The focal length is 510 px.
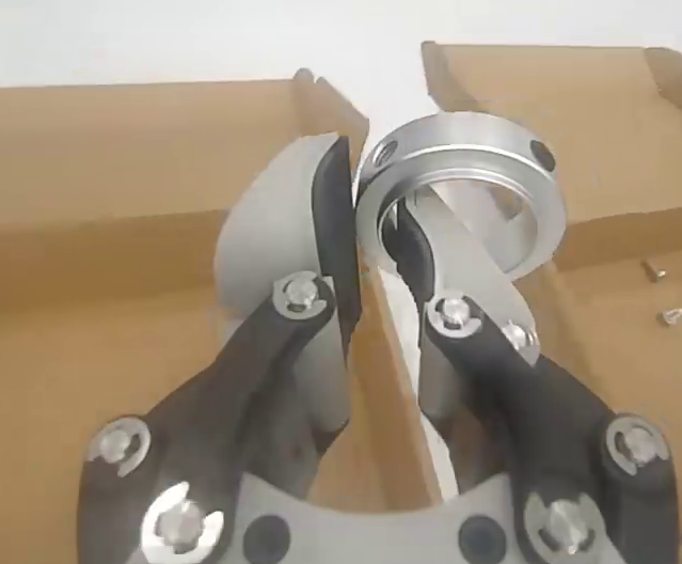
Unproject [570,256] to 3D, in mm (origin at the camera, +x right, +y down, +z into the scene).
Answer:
(188, -19, 410)

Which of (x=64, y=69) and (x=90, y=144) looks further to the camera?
(x=64, y=69)

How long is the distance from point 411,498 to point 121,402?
7.21 inches

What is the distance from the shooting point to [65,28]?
140.5 centimetres

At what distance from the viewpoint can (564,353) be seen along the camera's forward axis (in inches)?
13.64

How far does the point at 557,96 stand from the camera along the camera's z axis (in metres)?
0.511

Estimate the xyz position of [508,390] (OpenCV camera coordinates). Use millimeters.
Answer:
(27, 17, 84)

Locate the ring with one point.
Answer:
[458, 189]

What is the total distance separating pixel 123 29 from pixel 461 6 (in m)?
1.178

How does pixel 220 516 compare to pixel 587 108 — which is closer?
pixel 220 516

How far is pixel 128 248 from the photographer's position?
33.9cm

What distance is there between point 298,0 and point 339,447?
5.444ft

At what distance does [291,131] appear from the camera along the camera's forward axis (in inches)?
19.18

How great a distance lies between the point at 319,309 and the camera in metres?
0.096

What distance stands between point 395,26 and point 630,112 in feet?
4.377

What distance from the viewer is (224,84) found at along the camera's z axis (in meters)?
0.529

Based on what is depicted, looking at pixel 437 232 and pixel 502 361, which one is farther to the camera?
pixel 437 232

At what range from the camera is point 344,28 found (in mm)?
1586
